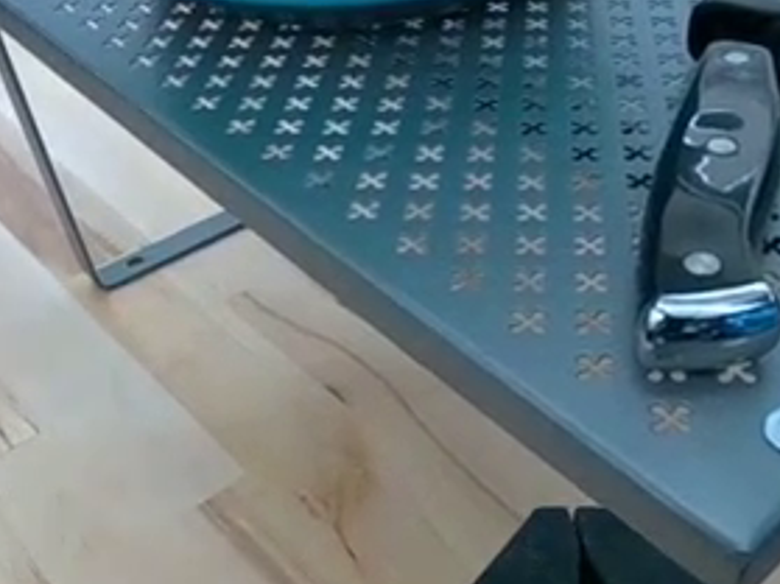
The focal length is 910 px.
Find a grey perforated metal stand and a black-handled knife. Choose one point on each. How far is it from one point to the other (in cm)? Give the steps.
Grey perforated metal stand: pixel (116, 278), depth ≈ 39.0 cm
Black-handled knife: pixel (714, 314), depth ≈ 14.1 cm
Difference in the image plane ≈ 20.0 cm
Depth difference = 39.0 − 14.1 = 24.9 cm
Total distance = √(difference in the image plane² + depth difference²) = √(20.0² + 24.9²) = 31.9 cm
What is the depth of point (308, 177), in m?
0.195
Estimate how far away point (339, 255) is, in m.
0.175
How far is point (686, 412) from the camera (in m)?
0.142
